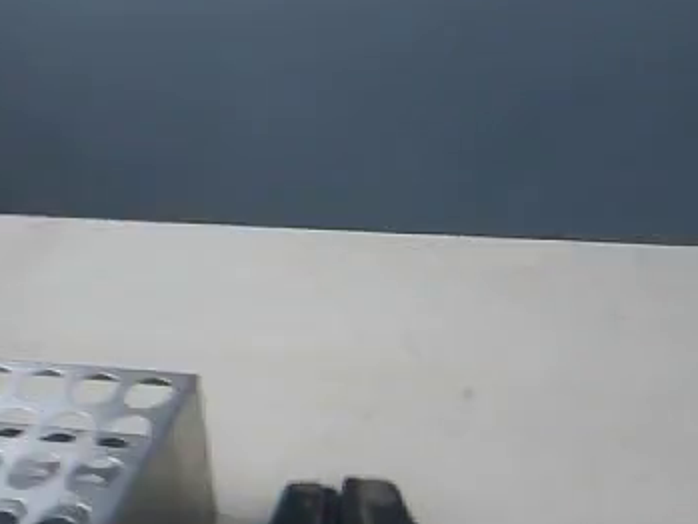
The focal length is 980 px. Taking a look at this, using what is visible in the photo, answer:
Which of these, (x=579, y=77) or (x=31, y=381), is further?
(x=579, y=77)

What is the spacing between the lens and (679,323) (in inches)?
22.82

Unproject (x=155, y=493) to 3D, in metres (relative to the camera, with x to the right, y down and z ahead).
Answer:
(-0.078, 0.093, 0.393)

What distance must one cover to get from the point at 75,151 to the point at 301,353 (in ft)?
1.645

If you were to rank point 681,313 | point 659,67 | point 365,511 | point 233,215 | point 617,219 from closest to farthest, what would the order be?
point 365,511
point 681,313
point 659,67
point 617,219
point 233,215

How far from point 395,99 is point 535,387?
1.320 ft

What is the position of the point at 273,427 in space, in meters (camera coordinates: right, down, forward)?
(-0.041, 0.088, 0.525)

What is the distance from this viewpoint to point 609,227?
2.941 ft

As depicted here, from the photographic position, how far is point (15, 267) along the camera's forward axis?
684 millimetres

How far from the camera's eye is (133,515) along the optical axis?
37.4 centimetres

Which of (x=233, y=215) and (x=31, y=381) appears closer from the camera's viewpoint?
(x=31, y=381)

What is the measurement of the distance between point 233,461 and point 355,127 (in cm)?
45.7

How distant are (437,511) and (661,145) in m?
0.491

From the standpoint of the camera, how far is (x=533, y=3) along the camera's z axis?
0.799m

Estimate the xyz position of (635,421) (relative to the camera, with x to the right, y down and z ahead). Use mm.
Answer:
(148, 82, 509)

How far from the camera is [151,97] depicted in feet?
3.051

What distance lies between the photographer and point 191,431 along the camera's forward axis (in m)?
0.426

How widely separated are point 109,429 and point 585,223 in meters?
0.595

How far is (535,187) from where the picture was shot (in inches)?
35.05

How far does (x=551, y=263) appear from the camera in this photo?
646mm

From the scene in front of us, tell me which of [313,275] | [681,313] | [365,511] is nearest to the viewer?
[365,511]

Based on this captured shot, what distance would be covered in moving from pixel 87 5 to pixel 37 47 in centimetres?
7.3

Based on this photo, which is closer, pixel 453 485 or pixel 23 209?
pixel 453 485
